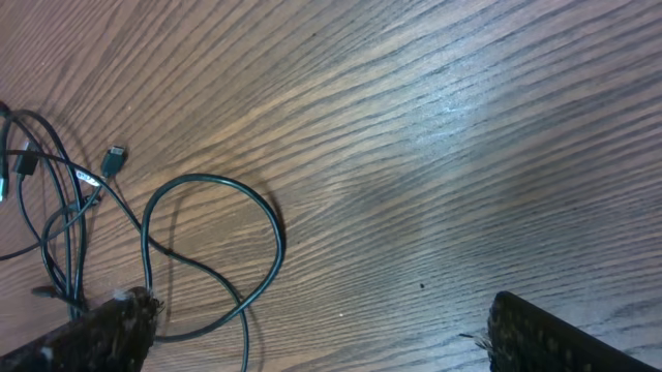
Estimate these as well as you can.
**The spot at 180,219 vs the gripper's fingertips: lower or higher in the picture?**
higher

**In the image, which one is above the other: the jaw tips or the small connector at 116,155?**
the small connector at 116,155

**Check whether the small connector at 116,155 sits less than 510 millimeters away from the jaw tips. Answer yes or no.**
yes

